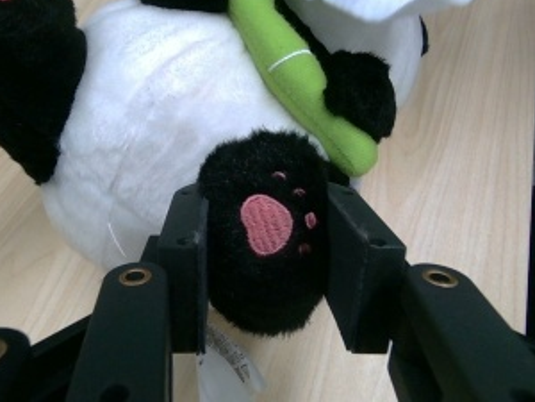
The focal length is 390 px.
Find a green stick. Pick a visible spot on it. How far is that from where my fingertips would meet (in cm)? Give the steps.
Where the fingertips would meet: pixel (261, 213), depth ≈ 11.4 cm
Green stick: pixel (288, 65), depth ≈ 12.6 cm
Ahead = object depth − fingertip depth = 12.6 − 11.4 = 1.2 cm
Right of the fingertips ≈ 1.0 cm
Down from the fingertips ≈ -4.7 cm
Distance = √(ahead² + right² + down²) = √(1.2² + 1.0² + (-4.7)²) = 5.0 cm
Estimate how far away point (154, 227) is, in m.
0.124
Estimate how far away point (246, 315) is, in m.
0.088
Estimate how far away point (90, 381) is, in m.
0.048
